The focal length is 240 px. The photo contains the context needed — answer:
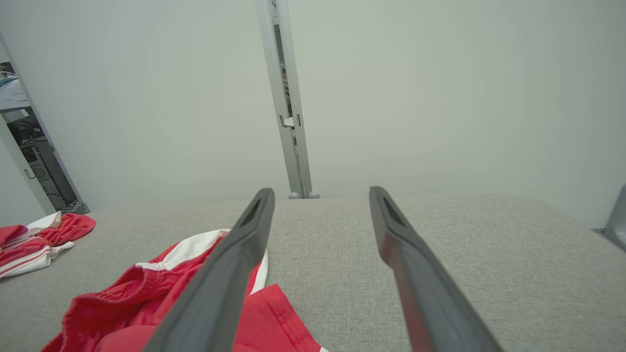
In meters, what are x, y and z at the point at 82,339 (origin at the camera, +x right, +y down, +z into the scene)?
(-0.217, 0.155, 0.214)

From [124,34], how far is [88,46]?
155mm

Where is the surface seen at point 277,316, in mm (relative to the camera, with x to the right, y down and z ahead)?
(-34, 133, 226)

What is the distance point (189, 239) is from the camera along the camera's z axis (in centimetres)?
30.6

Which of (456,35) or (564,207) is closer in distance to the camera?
(456,35)

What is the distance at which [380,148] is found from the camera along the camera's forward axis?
0.71m

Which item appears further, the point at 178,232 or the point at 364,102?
the point at 364,102

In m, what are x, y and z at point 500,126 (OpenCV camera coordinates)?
(0.497, -0.128, 0.636)

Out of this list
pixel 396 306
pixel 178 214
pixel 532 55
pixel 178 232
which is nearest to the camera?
pixel 396 306

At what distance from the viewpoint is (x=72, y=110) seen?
84.5 centimetres

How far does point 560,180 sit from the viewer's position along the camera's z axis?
657 mm

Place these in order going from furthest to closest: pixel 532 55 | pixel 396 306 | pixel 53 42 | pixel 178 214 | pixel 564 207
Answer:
pixel 53 42 → pixel 564 207 → pixel 532 55 → pixel 178 214 → pixel 396 306

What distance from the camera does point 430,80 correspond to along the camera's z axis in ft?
2.05

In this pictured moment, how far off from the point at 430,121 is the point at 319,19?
1.303 ft

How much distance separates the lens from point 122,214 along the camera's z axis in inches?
21.46

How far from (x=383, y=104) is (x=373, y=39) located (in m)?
0.17

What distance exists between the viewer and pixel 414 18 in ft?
1.90

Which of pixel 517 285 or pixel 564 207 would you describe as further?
pixel 564 207

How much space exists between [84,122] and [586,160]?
160.1cm

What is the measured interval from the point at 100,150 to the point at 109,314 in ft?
3.03

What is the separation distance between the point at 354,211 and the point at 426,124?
0.39 meters

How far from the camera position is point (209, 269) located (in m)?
0.07

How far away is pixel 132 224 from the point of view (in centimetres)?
48.0
